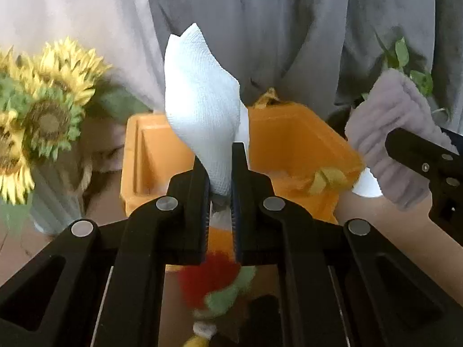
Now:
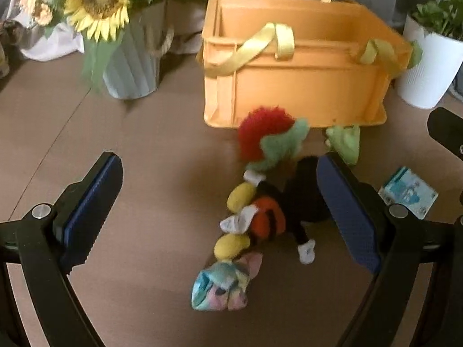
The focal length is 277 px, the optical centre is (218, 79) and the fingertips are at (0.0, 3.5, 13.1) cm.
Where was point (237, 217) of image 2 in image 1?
out of view
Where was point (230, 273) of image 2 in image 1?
out of view
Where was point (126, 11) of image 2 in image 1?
[30, 173]
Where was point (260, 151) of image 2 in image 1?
[206, 304]
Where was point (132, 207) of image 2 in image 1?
out of view
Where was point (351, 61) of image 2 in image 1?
[298, 194]
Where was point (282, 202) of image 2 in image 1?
out of view
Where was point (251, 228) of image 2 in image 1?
out of view
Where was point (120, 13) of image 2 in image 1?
[23, 175]
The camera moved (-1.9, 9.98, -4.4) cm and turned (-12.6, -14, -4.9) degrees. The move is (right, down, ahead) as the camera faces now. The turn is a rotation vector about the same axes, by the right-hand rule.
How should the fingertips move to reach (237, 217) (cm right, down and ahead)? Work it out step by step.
Match in image 1: out of view, so can't triangulate
Depth ≈ 24.3 cm
Right of the camera ≈ 1.8 cm
Down from the camera ≈ 13.3 cm
Offset = (right, down, depth) - fingertips = (1.8, 13.3, 24.3) - (0.0, 3.5, 13.1) = (1.8, 9.8, 11.2) cm
Between the fingers? no
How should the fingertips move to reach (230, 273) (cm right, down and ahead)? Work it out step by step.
Match in image 1: out of view, so can't triangulate
Depth ≈ 18.9 cm
Right of the camera ≈ 0.9 cm
Down from the camera ≈ 16.1 cm
Offset = (right, down, depth) - fingertips = (0.9, 16.1, 18.9) - (0.0, 3.5, 13.1) = (0.9, 12.6, 5.8) cm
Between the fingers? no
